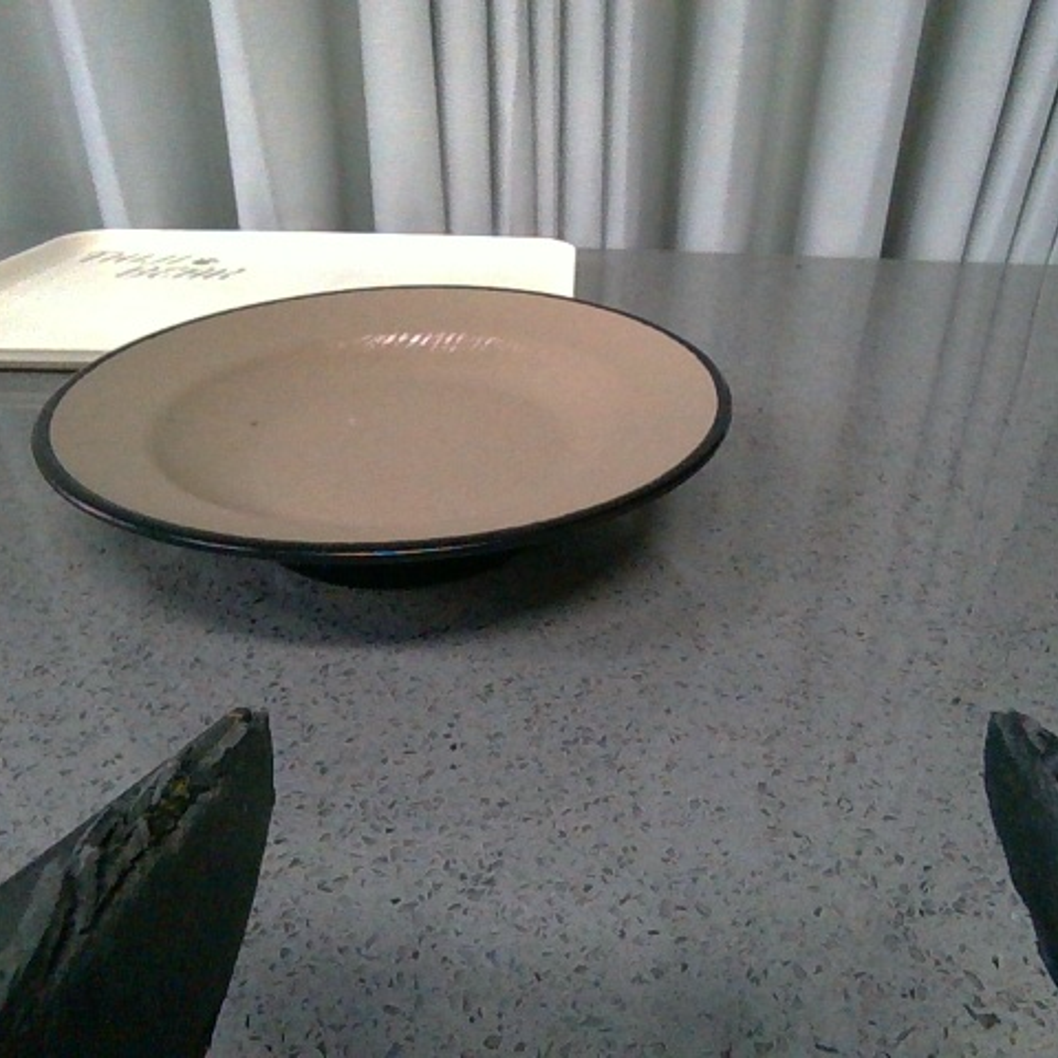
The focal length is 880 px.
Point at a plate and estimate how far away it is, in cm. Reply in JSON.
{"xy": [386, 419], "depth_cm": 34.9}
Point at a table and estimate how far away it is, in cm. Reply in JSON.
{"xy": [827, 728], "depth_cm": 22.6}
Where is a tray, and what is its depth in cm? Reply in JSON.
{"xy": [164, 287], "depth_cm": 57.5}
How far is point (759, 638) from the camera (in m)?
0.259
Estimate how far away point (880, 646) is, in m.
0.256
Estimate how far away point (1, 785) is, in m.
0.207
